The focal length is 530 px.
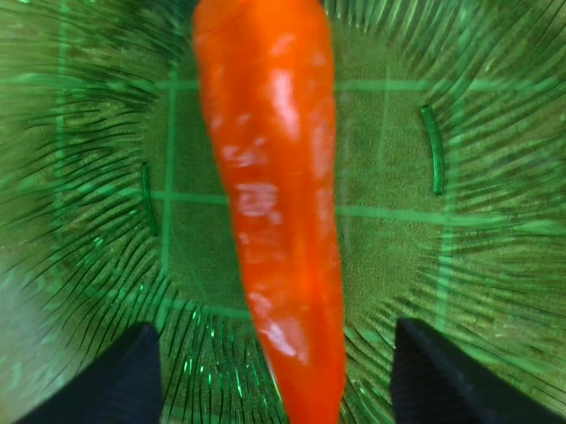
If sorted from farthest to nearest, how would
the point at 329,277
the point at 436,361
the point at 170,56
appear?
the point at 170,56
the point at 329,277
the point at 436,361

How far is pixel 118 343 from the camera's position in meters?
0.103

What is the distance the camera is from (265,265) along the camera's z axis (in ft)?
0.458

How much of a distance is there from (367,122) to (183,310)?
0.299 ft

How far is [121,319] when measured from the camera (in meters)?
0.197

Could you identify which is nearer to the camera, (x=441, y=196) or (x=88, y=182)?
(x=441, y=196)

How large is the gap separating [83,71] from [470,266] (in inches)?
5.70

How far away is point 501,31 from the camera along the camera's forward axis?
15.3 cm

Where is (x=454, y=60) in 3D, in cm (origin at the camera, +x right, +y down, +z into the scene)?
(4.9, -4.3, 15.7)

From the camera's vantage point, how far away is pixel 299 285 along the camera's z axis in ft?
0.453

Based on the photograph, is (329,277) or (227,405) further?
(227,405)

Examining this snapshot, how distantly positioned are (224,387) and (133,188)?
0.078 metres

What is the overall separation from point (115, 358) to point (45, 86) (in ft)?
0.427

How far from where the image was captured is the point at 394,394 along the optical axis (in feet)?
0.380

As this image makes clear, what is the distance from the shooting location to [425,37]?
0.159 metres

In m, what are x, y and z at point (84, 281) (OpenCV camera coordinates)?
(-0.075, 0.027, 0.200)

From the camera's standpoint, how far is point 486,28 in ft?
0.506

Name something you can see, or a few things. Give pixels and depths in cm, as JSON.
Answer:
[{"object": "green plate", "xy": [487, 247], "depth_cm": 15.8}]
